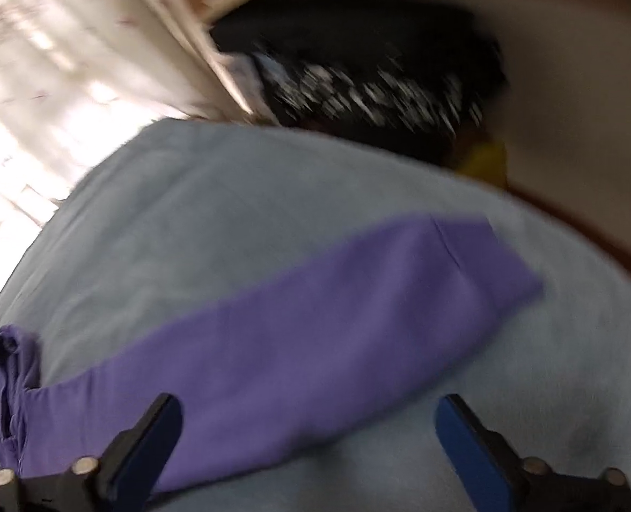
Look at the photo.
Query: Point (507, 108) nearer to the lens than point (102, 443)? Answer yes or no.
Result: no
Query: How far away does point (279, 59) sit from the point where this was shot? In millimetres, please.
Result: 773
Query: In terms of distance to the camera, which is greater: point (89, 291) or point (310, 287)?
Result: point (89, 291)
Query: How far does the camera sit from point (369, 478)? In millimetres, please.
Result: 145
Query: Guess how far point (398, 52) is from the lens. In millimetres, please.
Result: 523
